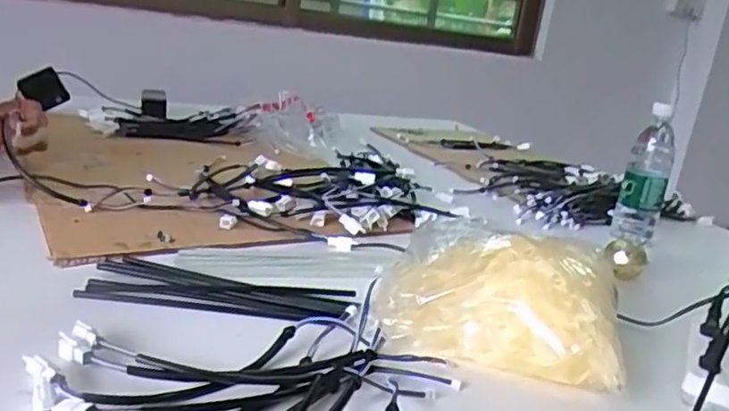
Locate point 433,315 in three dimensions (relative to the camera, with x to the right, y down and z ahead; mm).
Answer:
(68, 108, 611)

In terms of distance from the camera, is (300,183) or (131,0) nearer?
(300,183)

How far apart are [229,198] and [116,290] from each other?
279mm

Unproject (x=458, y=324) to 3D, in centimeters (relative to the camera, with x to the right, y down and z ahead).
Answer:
(9.0, 11.3, 59.4)

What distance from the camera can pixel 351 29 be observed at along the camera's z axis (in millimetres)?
2600

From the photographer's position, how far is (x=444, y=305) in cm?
61.0

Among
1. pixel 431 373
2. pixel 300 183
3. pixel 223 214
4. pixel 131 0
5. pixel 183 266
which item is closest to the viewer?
pixel 431 373

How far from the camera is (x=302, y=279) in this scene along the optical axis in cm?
72.9

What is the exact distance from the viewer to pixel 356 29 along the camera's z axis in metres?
2.628

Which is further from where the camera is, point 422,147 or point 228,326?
point 422,147

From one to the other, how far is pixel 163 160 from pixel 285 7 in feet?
4.322

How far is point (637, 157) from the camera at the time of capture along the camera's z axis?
3.300 ft

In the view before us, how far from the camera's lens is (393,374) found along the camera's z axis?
537 millimetres

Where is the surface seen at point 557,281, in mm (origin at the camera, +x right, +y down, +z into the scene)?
(185, 73, 601)

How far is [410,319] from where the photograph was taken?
62.4cm

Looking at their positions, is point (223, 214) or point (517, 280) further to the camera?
point (223, 214)

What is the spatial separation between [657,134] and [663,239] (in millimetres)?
199

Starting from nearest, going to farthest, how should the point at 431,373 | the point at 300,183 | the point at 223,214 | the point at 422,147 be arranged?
the point at 431,373, the point at 223,214, the point at 300,183, the point at 422,147

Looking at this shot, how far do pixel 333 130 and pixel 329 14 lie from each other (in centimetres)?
122.7

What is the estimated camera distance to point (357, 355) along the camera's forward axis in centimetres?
53.3

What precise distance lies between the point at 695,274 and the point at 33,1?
1978 millimetres

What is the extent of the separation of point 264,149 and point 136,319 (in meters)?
0.685

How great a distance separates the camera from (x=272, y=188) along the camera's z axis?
38.22 inches
